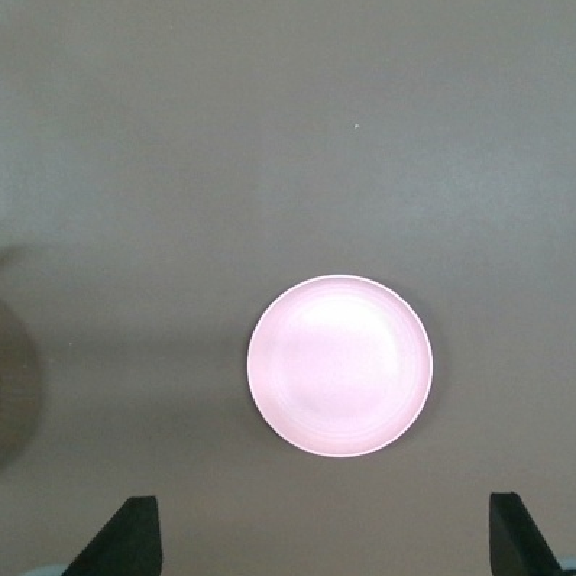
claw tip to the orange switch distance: can't see any orange switch
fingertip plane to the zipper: can't see any zipper
